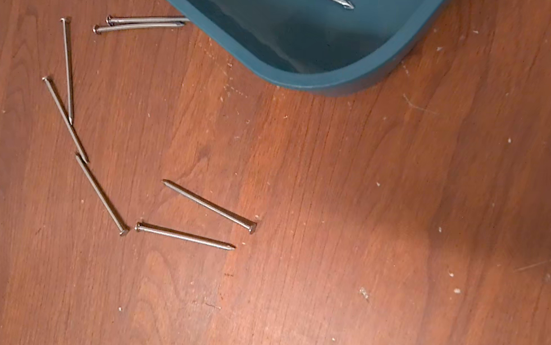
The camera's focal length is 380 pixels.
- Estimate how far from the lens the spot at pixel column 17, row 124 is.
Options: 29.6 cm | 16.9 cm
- 29.6 cm
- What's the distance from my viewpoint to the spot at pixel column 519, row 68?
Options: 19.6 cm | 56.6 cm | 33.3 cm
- 19.6 cm
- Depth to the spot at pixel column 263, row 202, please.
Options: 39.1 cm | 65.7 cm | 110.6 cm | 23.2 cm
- 23.2 cm
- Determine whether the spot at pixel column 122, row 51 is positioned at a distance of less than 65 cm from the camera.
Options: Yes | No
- Yes
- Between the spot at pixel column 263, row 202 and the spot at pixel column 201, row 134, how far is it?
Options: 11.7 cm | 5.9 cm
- 5.9 cm
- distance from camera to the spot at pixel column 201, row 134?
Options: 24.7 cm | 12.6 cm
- 24.7 cm
